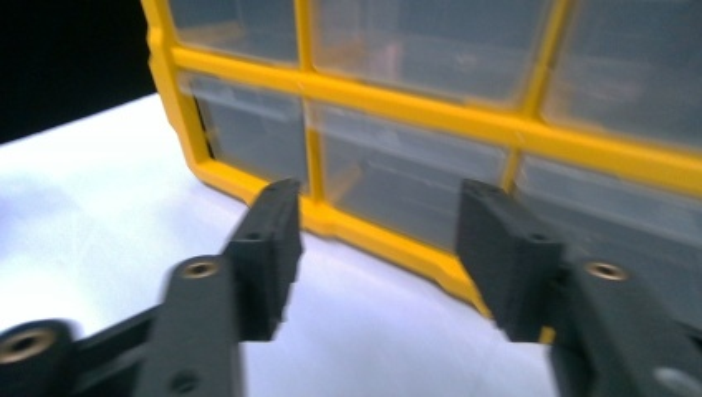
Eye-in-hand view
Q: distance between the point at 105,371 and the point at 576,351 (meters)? 0.088 meters
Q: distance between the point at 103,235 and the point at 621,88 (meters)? 0.335 meters
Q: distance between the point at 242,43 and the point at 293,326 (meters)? 0.179 meters
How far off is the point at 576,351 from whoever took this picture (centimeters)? 7.1 centimeters
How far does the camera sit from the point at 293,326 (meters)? 0.215 meters
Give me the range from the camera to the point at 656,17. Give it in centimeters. 12.2 centimeters
